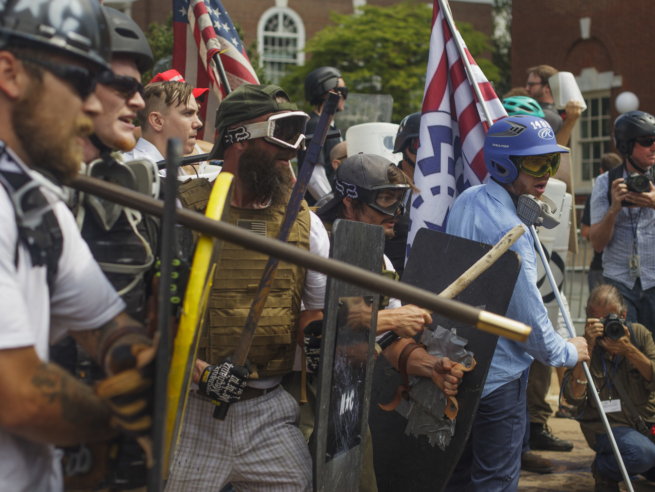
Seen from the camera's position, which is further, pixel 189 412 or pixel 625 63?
pixel 625 63

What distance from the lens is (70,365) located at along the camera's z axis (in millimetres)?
2184

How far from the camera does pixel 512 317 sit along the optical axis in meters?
3.71

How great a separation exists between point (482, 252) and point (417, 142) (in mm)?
2290

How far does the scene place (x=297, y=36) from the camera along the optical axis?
35.3m

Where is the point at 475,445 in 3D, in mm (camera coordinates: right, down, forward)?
(614, 831, 3732)

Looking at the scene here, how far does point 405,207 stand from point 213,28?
1.58m

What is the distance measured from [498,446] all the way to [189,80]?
3.24 m

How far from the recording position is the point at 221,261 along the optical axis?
10.5ft

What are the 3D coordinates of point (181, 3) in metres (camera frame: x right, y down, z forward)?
(-0.91, -1.51, 5.62)

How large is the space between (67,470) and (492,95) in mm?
3580

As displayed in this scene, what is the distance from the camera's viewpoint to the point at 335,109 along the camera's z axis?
2.91 meters

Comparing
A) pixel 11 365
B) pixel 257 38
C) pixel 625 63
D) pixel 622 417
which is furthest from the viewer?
pixel 257 38

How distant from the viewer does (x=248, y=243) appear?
1.82m

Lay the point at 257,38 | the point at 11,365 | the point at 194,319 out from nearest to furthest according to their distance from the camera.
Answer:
the point at 11,365 → the point at 194,319 → the point at 257,38

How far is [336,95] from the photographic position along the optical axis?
2765mm

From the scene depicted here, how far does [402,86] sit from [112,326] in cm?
2823

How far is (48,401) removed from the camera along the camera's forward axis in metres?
1.57

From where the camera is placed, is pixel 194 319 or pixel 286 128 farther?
pixel 286 128

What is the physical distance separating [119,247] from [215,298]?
0.93m

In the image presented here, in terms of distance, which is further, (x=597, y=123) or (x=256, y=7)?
(x=256, y=7)

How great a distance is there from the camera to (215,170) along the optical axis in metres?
4.52

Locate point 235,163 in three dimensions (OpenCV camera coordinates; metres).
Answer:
(-0.34, -0.30, 3.33)
